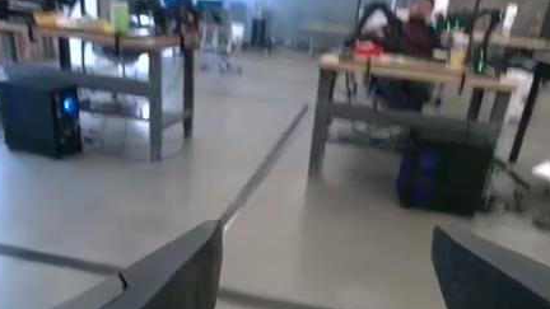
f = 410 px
Point (63, 246) and point (152, 102): which one is nearer to the camera?

point (63, 246)

Which of the two, point (433, 40) or point (292, 40), is further from the camera?

point (292, 40)

depth of point (64, 9)

around 340 cm

Find the distance between point (10, 17) and the camera.

around 321 cm

If I drew a straight line from point (411, 116) to point (433, 40), how long would it be?

around 44 cm

